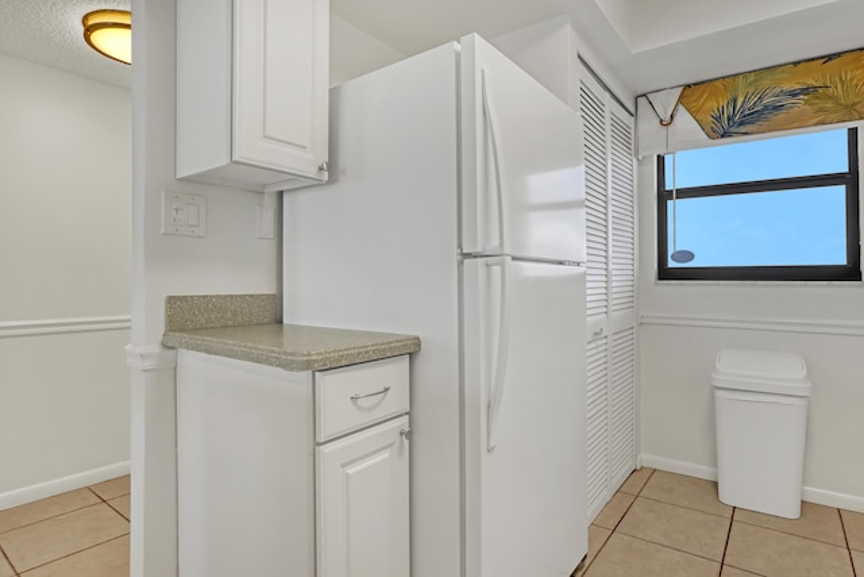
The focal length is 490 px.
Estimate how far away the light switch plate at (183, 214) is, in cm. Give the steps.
Edges: (183, 193), (183, 235)
Physical size ≈ 13.7 cm
Size in pixels = 235 - 193 = 42 px
Distance = focal length · physical size / size in pixels = 490 · 13.7 / 42 = 159.8 cm
